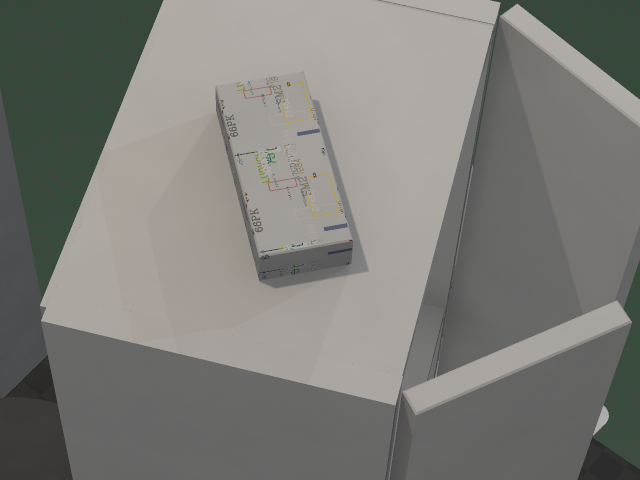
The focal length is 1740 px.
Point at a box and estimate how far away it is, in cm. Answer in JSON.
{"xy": [283, 176], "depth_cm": 86.1}
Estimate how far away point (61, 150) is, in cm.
262.6
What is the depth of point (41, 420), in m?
1.47
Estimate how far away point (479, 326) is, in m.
1.19
